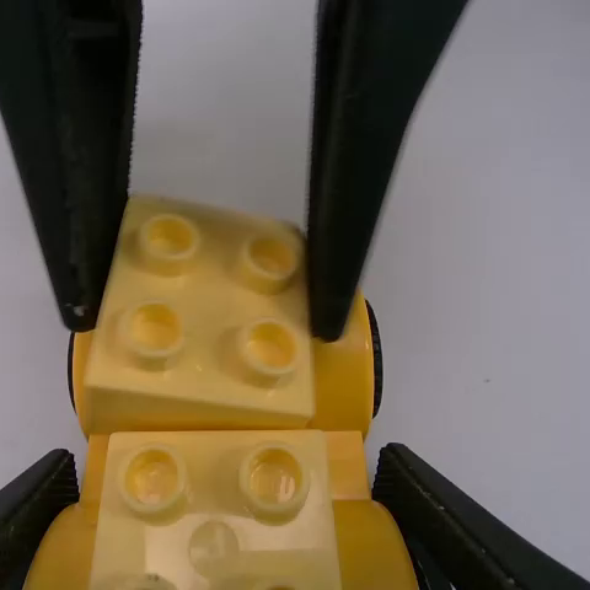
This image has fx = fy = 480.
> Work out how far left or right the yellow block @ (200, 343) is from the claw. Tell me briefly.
It's 0.4 centimetres to the left.
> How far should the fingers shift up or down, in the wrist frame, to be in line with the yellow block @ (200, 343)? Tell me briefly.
Offset is 3.6 centimetres up.
